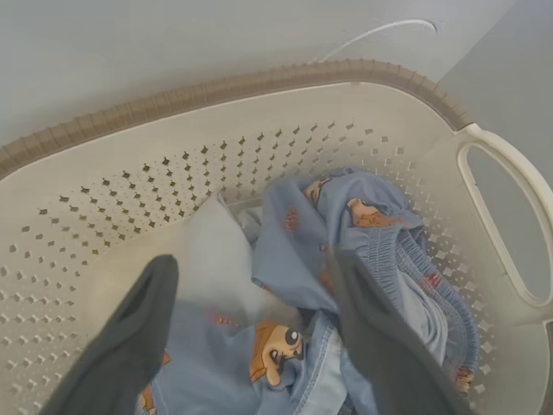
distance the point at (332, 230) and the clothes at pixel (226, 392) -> 0.115 m
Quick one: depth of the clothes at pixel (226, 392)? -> 0.227 m
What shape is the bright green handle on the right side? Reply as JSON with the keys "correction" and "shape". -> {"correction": "the handle is off-white, not bright green", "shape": "elongated oval loop"}
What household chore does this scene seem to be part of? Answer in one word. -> Laundry
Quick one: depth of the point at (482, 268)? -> 0.231 m
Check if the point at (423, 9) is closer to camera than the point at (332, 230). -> yes
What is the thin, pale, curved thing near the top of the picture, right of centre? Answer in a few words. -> A thin white cord or strip
